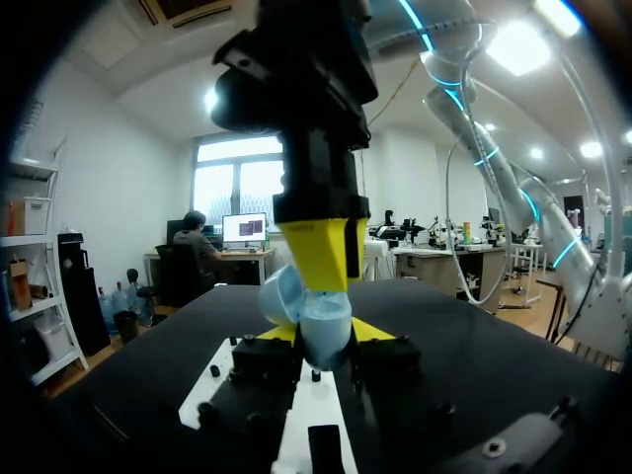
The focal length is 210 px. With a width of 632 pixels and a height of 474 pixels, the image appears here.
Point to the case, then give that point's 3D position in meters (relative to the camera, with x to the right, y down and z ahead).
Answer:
[321, 320], at (-0.002, 0.035, 0.088)

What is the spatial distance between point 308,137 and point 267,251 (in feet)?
7.15

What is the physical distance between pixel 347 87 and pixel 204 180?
11.196 feet

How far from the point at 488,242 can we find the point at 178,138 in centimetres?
424.7

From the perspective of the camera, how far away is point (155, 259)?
1.83m

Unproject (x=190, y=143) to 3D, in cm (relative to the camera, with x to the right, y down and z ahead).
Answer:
(-223.6, -161.8, 263.0)

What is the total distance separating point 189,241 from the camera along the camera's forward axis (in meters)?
1.61

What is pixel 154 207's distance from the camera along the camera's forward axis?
6.752 feet

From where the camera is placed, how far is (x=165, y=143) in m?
2.13

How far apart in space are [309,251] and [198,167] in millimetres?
3555

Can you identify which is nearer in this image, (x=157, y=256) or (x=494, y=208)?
(x=157, y=256)

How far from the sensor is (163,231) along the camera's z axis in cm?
226.0

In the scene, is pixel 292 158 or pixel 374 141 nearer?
pixel 292 158

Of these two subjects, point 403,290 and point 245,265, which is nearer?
point 403,290

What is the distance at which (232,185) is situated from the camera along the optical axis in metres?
2.80

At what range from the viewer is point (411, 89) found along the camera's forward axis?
1668 millimetres

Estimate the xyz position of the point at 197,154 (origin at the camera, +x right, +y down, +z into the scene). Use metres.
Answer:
(-2.104, -1.426, 2.727)

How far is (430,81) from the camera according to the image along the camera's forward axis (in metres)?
1.46
